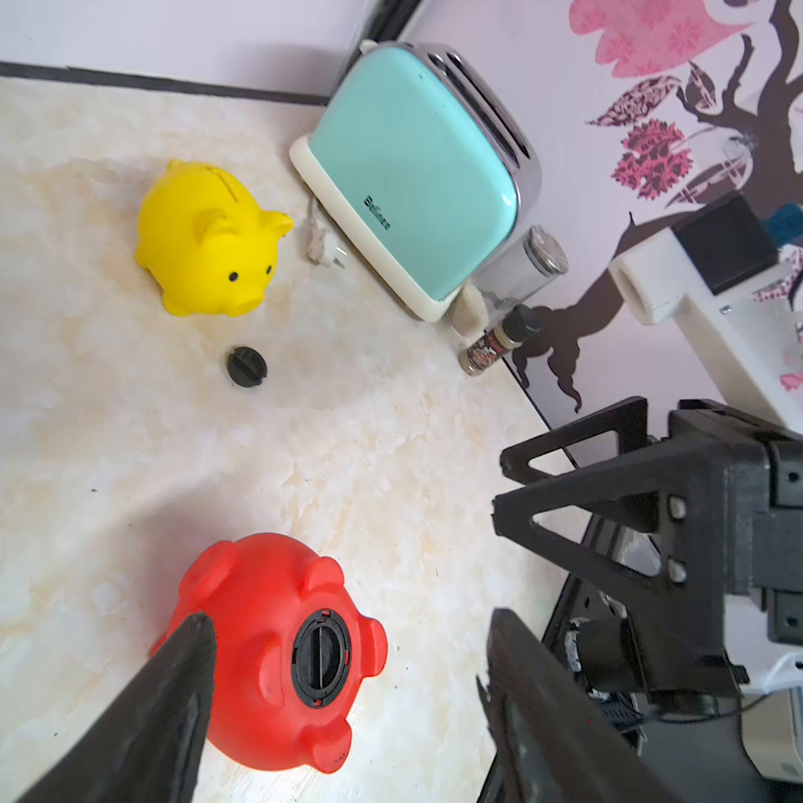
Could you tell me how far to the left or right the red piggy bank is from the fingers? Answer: It comes to 2.4 cm left.
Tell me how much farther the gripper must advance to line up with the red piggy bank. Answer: 9.0 cm.
